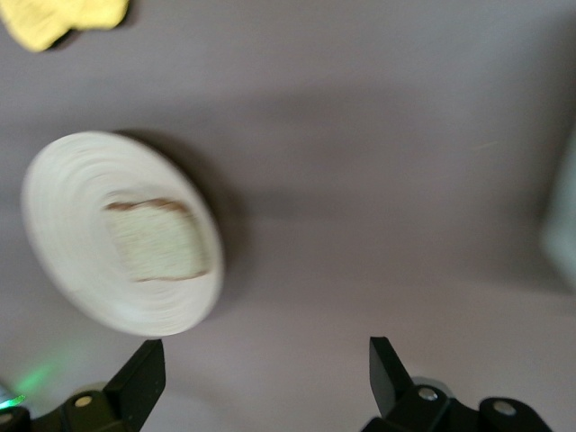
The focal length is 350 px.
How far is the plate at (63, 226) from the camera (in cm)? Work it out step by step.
Physical span ≈ 30.1 cm
Opposite edges: (40, 151), (205, 316)
Span in the image = √((205 − 40)² + (316 − 151)²) = 233 px
Depth = focal length × physical span / span in the image = 350 × 30.1 / 233 = 45.2 cm
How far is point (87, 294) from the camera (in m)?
0.534
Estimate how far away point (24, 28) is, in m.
0.409
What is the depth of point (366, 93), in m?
0.351
